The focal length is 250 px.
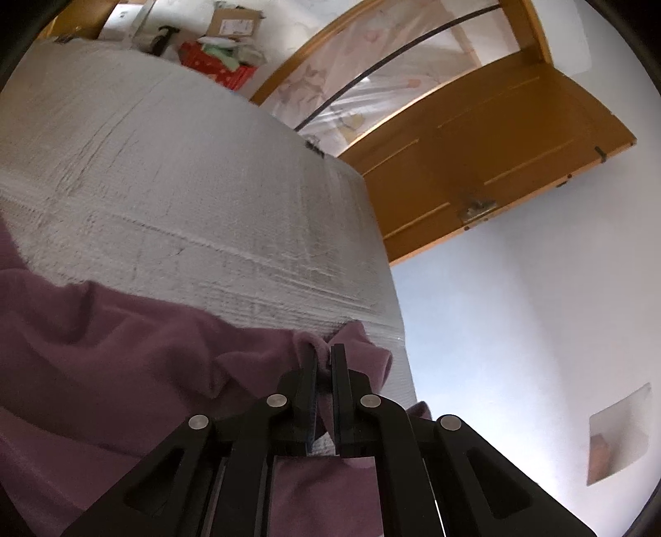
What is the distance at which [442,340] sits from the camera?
3.867ft

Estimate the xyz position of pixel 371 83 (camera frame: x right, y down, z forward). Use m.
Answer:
(0.264, -1.272, 1.225)

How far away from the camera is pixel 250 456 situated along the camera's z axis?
51 mm

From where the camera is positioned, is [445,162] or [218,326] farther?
[445,162]

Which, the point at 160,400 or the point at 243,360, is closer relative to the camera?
the point at 160,400

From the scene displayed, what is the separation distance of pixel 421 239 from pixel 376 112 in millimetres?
1057

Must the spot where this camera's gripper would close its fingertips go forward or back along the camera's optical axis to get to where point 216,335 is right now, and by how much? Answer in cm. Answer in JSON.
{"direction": "forward", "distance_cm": 3.2}

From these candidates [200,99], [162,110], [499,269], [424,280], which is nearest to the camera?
[162,110]

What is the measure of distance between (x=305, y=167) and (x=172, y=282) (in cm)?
30.6

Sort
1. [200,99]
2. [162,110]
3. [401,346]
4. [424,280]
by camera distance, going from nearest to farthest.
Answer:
[162,110], [200,99], [401,346], [424,280]

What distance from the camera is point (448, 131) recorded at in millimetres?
1097

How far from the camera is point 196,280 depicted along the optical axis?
0.192 m

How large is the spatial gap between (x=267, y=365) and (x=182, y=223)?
145mm

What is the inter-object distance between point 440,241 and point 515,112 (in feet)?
2.820

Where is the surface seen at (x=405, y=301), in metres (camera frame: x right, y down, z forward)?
(0.419, 0.095, 1.368)

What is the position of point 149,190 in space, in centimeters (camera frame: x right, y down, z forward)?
(-16.4, -8.6, 17.8)

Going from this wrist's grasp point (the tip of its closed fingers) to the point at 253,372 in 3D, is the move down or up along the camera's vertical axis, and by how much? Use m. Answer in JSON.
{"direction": "down", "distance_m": 0.025}

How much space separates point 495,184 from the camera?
2.846ft

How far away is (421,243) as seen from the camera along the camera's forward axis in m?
1.082

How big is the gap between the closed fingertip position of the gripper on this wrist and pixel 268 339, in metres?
0.066

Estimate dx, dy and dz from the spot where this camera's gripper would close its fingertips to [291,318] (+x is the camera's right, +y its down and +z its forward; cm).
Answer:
(-3.8, 0.0, 12.5)

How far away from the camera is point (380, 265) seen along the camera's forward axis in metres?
0.453

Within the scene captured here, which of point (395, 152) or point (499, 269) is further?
point (395, 152)

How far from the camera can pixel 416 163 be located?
47.60 inches

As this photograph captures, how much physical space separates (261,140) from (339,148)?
1637 mm

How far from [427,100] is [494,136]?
0.622m

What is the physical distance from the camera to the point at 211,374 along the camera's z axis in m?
0.139
